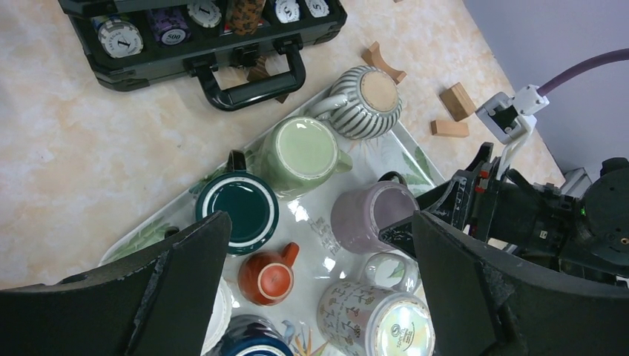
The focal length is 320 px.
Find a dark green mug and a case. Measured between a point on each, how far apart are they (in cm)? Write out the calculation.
Dark green mug: at (236, 193), depth ≈ 31.8 cm
Case: at (215, 48), depth ≈ 37.4 cm
Offset in the image plane ≈ 17.1 cm
Depth offset = 37.4 - 31.8 = 5.6 cm
Total distance = √(offset in the image plane² + depth offset²) = √(17.1² + 5.6²) = 18.0 cm
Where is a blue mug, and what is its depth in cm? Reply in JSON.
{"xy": [252, 337], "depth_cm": 30.1}
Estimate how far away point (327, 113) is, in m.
0.45
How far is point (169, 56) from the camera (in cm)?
35.1
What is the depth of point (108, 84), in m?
0.34
